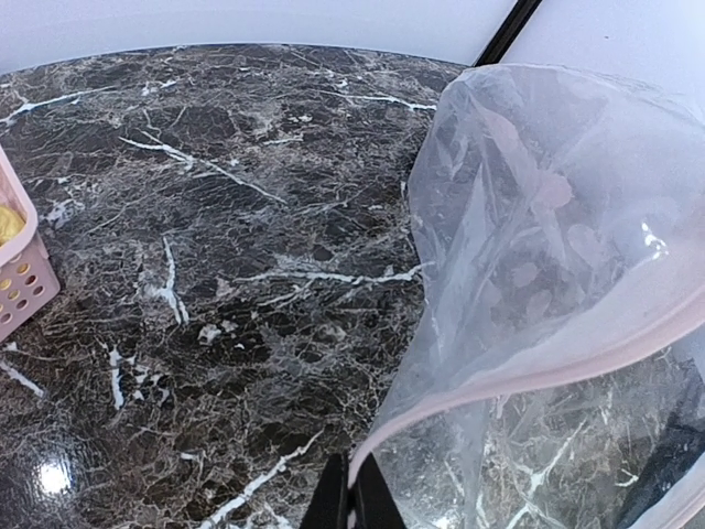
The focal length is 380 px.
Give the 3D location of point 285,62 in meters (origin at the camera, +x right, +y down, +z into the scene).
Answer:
(-0.074, -0.263, 0.437)

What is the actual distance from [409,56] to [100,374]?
62.8cm

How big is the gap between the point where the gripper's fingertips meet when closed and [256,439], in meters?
0.145

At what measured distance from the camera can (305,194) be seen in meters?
0.330

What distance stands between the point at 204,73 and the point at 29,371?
1.155ft

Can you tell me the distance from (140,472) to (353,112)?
0.409m

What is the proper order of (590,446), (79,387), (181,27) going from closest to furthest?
(79,387) → (590,446) → (181,27)

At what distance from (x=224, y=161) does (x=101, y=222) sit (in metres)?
0.121

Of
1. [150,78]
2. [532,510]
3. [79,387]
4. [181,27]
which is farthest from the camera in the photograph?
[181,27]

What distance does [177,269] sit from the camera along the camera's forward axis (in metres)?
0.254

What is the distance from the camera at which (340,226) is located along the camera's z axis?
12.78 inches

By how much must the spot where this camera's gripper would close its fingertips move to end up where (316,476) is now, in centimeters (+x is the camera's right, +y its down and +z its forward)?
(-1.9, 7.9, 12.2)

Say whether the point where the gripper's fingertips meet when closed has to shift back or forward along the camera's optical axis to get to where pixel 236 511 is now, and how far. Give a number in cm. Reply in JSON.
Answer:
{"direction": "forward", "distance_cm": 9.5}

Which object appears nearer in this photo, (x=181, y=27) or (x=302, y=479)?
(x=302, y=479)

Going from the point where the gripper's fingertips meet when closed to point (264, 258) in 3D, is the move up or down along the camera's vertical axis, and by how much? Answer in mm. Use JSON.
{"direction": "up", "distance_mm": 60}

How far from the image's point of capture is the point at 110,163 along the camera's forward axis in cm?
27.6

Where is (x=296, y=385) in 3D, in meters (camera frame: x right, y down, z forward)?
(-0.031, 0.079, 0.243)

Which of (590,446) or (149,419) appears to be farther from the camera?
(590,446)

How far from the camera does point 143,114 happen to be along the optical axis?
1.033ft

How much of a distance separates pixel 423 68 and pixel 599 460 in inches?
23.82

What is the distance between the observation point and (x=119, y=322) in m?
0.220

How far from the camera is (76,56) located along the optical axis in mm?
341

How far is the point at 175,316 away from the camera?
0.237 meters

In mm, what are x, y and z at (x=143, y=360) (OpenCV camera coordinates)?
(-127, 60, 214)

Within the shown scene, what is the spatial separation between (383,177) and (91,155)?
282 mm

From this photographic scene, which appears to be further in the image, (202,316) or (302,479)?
(202,316)

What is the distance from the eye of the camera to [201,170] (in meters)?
0.304
